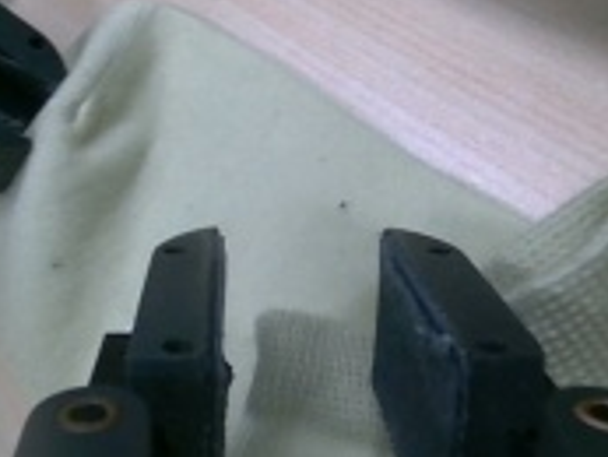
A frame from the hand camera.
Between the point at 353,212 and the point at 219,72, the nearer to the camera turns out to be the point at 353,212.
A string stretched from the point at 360,174 to the point at 311,184 would measure 9 mm.
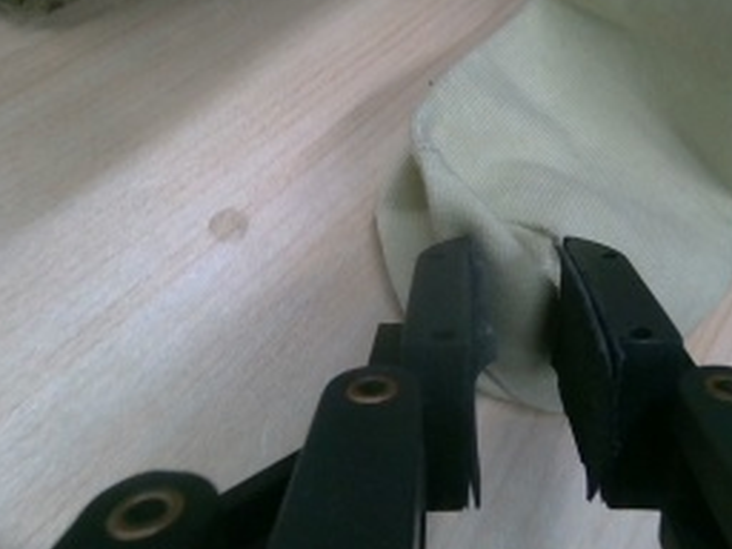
Between the point at 524,32 and the point at 7,287, the nearer to the camera turns out to be the point at 7,287.
A string stretched from the point at 95,213 to the point at 87,241 would measure 5 mm.
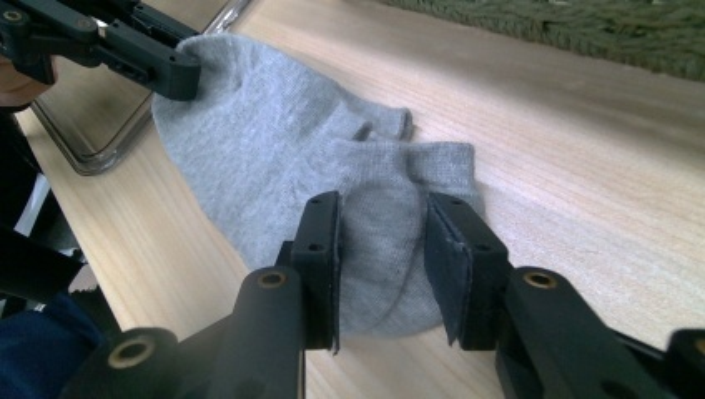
Between the point at 65,301 and the point at 559,251, the nearer to the camera turns out to be the point at 559,251.
A string stretched from the point at 667,193 to the point at 67,246 would measure 1613 mm.
